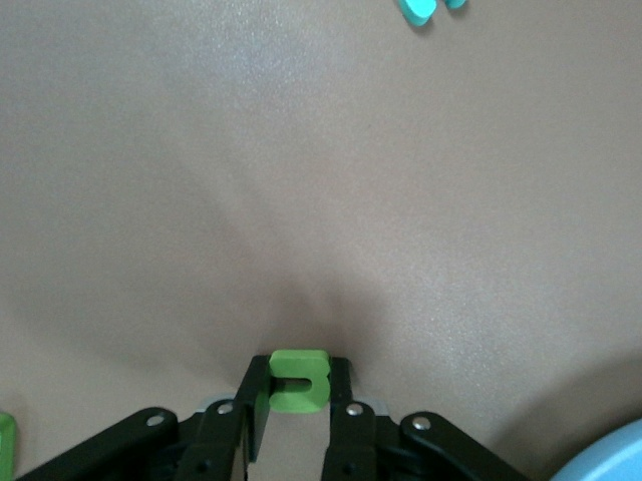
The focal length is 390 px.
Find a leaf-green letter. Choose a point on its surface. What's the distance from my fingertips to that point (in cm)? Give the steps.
Where the fingertips would meet: pixel (299, 391), depth ≈ 16.4 cm
Leaf-green letter: pixel (300, 376), depth ≈ 14.9 cm
Ahead = object depth - fingertip depth = 14.9 - 16.4 = -1.5 cm
Right of the fingertips ≈ 0.1 cm
Down from the fingertips ≈ -1.2 cm
Distance = √(ahead² + right² + down²) = √((-1.5)² + 0.1² + (-1.2)²) = 1.9 cm
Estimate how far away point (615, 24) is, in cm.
14.3
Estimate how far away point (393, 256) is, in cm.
15.3
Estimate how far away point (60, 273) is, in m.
0.152
